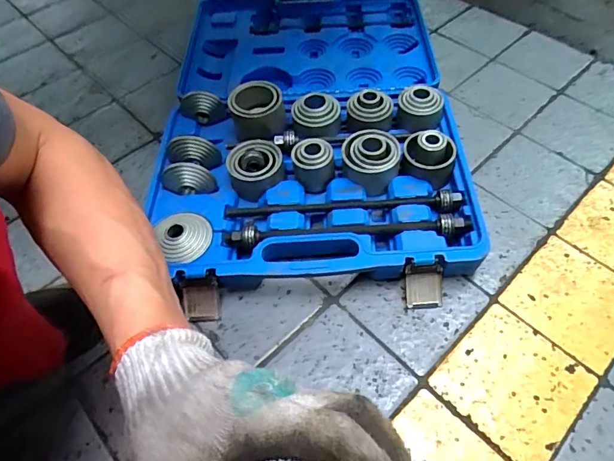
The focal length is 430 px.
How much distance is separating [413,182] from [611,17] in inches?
27.93

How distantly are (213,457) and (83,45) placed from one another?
104.4cm

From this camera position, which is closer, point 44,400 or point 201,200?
point 44,400

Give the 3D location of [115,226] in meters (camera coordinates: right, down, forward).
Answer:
(-0.143, -0.003, 0.339)

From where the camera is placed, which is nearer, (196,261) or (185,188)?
(196,261)

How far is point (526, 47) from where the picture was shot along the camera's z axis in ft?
2.849

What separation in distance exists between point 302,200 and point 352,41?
420 mm

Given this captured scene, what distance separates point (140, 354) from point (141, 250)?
0.090 meters

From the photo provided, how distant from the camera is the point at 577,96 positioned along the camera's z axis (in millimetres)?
760

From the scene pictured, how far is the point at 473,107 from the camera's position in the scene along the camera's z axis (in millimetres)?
780

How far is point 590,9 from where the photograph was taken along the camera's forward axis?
950mm

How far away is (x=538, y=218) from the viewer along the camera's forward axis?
24.63 inches

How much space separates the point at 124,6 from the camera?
106.1 cm

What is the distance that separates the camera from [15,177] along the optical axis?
0.356m

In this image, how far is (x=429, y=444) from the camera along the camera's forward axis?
0.470 m

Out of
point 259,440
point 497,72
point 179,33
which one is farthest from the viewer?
point 179,33

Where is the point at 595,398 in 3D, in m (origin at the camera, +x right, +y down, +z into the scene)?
(0.338, 0.197, 0.473)

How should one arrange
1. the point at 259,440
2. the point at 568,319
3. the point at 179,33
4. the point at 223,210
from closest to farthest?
the point at 259,440 < the point at 568,319 < the point at 223,210 < the point at 179,33

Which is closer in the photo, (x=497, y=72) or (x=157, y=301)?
(x=157, y=301)

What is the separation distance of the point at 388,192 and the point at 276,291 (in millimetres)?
230

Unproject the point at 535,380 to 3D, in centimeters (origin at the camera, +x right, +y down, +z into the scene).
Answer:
(27.5, 18.0, 49.4)

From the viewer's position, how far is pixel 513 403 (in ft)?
1.581

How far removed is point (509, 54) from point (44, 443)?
1.000m
